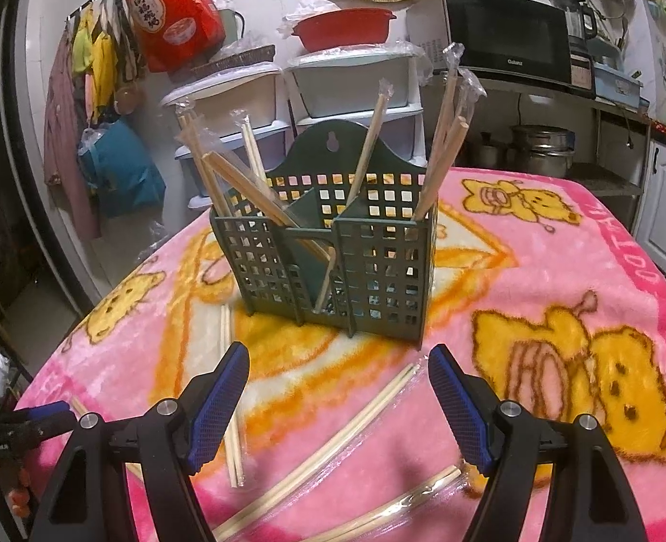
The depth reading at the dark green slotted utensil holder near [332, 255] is 0.219 m.
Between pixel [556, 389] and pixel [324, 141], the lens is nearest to pixel [556, 389].
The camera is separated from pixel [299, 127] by 0.720 m.
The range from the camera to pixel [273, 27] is 0.766 m.
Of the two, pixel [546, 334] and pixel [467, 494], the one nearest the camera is pixel [467, 494].
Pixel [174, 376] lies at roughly 0.230 m from the camera.
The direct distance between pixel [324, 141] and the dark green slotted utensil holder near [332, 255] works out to 0.099 m.
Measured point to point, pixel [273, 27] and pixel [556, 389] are 1.191 m apart.
